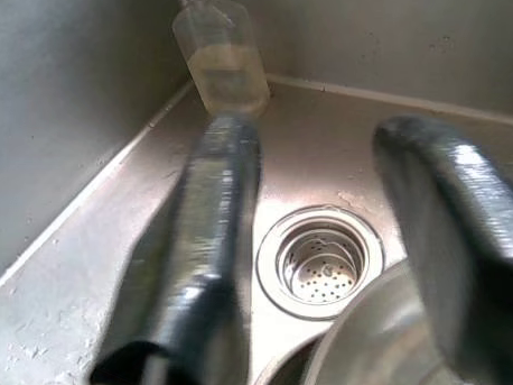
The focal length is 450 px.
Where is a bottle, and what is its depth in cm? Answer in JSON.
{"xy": [217, 57], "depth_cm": 48.1}
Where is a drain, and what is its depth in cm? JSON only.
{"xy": [319, 259], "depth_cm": 39.7}
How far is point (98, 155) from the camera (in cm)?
48.7
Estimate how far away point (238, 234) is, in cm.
6.3
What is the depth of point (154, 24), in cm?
51.3
